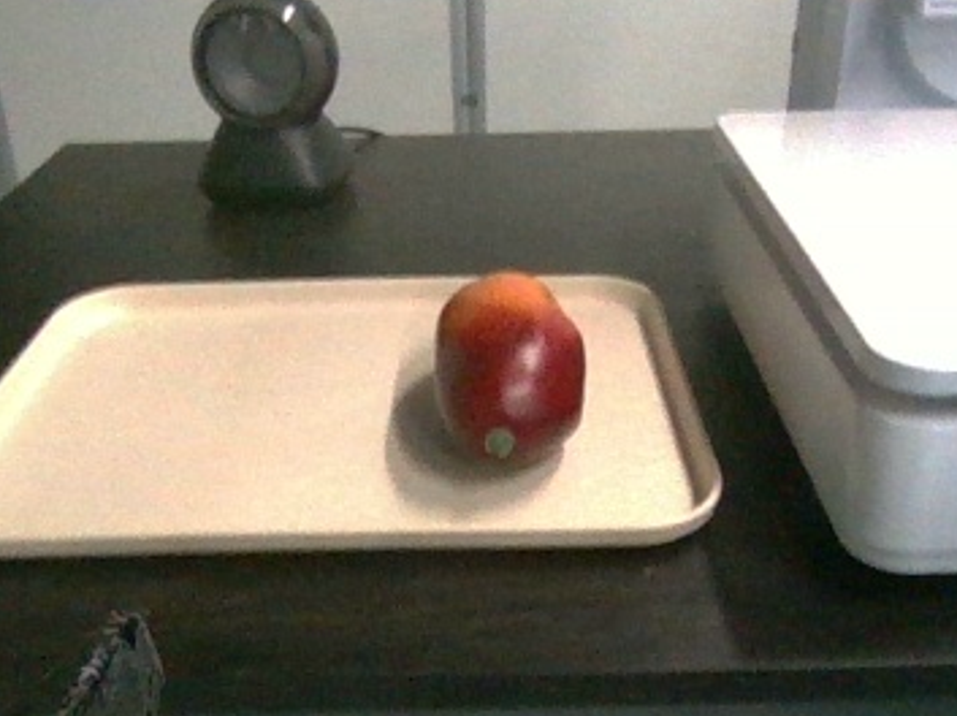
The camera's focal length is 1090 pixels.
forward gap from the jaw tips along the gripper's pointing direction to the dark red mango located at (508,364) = 28.4 cm
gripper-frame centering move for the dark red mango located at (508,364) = left: 0.6 cm, down: 12.0 cm
